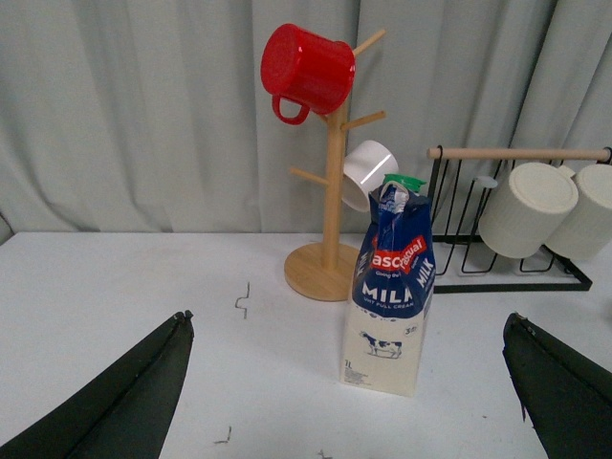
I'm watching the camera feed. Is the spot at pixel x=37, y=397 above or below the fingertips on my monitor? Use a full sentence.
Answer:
The spot at pixel x=37, y=397 appears below the fingertips in the picture.
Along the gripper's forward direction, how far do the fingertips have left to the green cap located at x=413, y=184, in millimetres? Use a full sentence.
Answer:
Counting only the direction the gripper points, the green cap located at x=413, y=184 is ahead of the jaw tips by 204 millimetres.
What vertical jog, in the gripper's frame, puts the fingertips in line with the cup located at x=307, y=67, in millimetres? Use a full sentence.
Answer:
The up/down move of the end effector in its own frame that lines it up with the cup located at x=307, y=67 is 28 millimetres up.
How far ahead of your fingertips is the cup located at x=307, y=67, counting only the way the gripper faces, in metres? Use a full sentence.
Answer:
The forward offset of the cup located at x=307, y=67 from the gripper's fingertips along the approach axis is 0.30 metres.
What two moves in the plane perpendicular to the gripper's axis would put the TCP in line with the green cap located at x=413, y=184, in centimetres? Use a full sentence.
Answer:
The in-plane displacement from the gripper axis to the green cap located at x=413, y=184 amounts to 8 centimetres right and 5 centimetres down.
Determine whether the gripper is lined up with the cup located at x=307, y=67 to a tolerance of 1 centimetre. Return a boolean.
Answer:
false
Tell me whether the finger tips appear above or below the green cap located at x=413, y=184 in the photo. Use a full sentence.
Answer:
The finger tips appear below the green cap located at x=413, y=184 in the photo.
